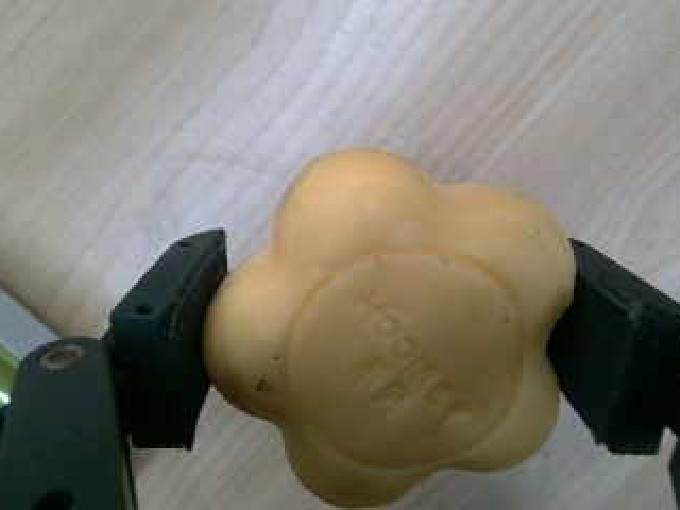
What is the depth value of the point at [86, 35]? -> About 0.134 m
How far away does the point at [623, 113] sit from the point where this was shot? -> About 0.134 m
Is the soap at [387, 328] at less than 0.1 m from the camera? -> Yes
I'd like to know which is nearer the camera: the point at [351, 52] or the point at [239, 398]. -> The point at [239, 398]
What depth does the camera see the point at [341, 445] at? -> About 0.070 m
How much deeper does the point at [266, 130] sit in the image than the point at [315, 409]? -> About 0.068 m
